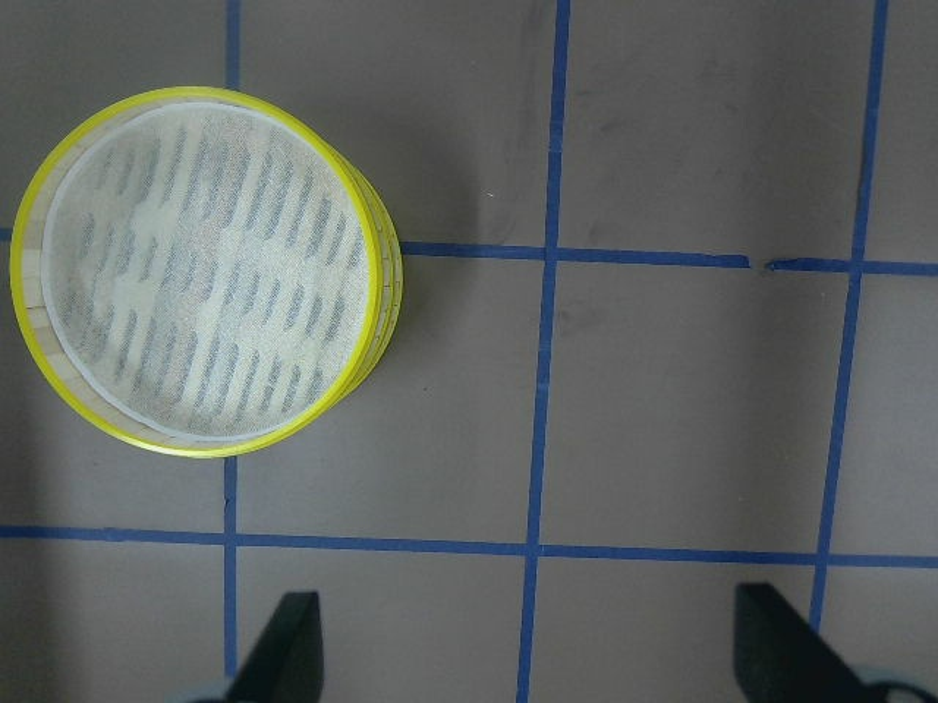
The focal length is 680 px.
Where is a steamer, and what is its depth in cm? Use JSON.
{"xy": [205, 444], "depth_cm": 42.5}
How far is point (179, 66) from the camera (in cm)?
50.1
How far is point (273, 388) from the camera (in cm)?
44.1
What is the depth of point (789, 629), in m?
0.12
